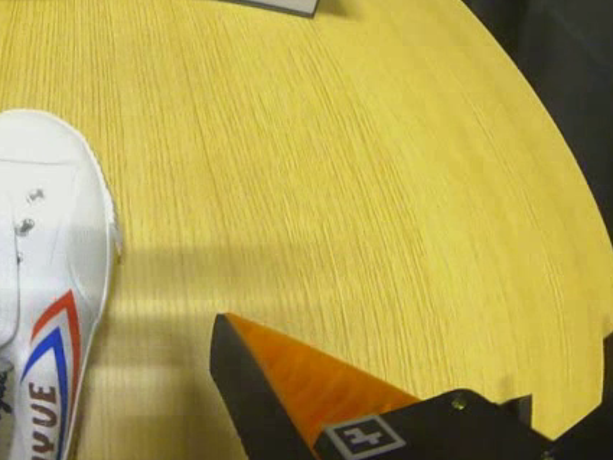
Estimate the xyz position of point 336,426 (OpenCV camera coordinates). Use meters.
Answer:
(0.011, 0.048, 0.097)

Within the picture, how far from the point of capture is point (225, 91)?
306mm

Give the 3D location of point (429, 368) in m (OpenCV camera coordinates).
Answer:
(0.084, 0.096, 0.276)

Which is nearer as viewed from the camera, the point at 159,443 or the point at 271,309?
the point at 159,443

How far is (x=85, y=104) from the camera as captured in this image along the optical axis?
0.873ft

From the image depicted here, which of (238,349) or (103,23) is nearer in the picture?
(238,349)

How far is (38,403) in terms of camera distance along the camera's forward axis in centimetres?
13.6

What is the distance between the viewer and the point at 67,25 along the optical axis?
0.933 feet

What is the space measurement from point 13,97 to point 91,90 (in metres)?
0.053

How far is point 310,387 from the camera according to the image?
0.122m

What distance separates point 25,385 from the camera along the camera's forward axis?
13.5 cm

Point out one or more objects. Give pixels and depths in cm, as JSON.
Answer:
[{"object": "bench", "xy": [310, 156], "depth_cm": 30.8}]

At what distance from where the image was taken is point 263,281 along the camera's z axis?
26.2 cm

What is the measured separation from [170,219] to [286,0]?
24.5cm

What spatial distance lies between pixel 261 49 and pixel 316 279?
0.647ft

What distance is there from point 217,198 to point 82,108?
4.30 inches

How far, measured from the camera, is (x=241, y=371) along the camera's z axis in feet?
0.455

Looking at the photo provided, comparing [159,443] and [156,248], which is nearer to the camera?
[159,443]
